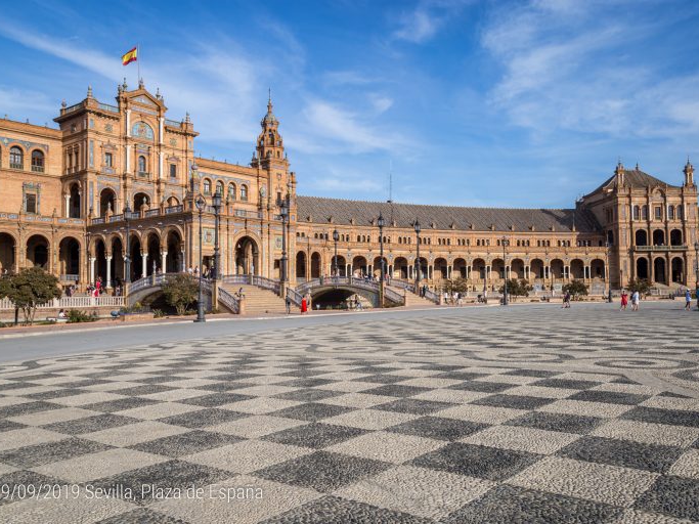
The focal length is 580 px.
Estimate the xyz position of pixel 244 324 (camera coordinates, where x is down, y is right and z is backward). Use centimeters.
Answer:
(286, -477, -2659)

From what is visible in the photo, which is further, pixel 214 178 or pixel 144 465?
pixel 214 178

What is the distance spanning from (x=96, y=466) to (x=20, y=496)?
0.69 metres

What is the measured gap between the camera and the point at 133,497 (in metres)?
4.07

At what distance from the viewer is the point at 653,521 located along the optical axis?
11.3 ft

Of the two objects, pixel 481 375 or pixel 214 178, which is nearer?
pixel 481 375

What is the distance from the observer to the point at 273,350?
14298mm

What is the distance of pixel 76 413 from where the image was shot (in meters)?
6.87

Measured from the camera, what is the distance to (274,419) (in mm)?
6364

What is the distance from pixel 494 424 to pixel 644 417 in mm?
1593

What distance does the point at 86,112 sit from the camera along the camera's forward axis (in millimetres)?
60797

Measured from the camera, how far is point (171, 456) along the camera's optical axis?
16.4 ft

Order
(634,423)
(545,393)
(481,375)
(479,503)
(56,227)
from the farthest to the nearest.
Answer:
1. (56,227)
2. (481,375)
3. (545,393)
4. (634,423)
5. (479,503)

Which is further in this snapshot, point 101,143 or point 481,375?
point 101,143

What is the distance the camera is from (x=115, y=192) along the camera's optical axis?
6321cm

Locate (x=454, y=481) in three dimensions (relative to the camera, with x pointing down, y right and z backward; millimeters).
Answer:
(1603, 770, -4238)

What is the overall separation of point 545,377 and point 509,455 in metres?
4.40

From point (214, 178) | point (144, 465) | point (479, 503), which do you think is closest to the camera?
point (479, 503)

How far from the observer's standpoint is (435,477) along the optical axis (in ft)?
14.2

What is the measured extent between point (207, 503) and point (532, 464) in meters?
2.48

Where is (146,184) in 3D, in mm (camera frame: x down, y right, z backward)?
(-8546, -22412, -65202)

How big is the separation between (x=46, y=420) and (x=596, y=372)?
7.81m

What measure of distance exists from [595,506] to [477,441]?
1.59m
